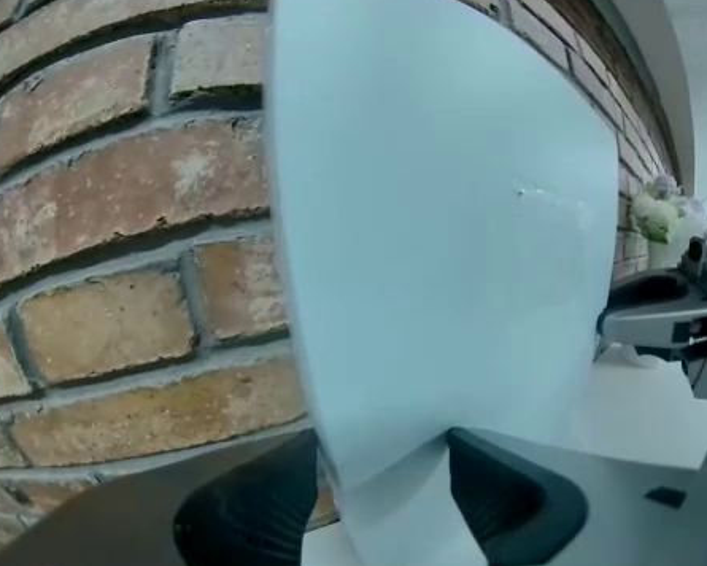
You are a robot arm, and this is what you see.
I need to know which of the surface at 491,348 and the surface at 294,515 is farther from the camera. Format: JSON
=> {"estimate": "surface at 491,348"}
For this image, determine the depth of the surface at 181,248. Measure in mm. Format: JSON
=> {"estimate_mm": 103}
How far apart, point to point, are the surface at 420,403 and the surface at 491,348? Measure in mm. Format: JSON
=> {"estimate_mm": 38}
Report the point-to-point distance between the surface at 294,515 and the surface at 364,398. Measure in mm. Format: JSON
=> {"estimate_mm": 50}
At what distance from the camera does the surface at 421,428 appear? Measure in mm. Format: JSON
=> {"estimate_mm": 79}
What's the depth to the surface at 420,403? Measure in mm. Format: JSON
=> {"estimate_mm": 77}
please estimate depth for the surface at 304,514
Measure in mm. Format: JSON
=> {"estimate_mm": 65}
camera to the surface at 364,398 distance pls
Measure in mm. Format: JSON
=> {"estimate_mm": 71}
